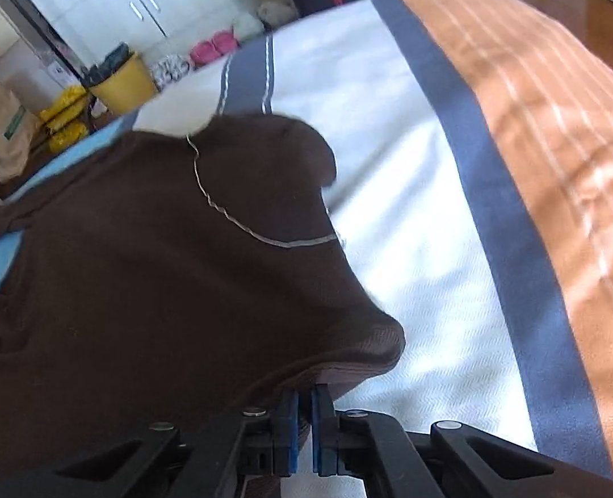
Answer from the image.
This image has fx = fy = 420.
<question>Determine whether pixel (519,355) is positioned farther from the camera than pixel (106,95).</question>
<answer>No.</answer>
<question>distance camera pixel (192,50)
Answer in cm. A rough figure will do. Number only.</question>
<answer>153</answer>
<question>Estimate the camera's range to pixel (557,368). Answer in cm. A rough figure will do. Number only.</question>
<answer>17</answer>
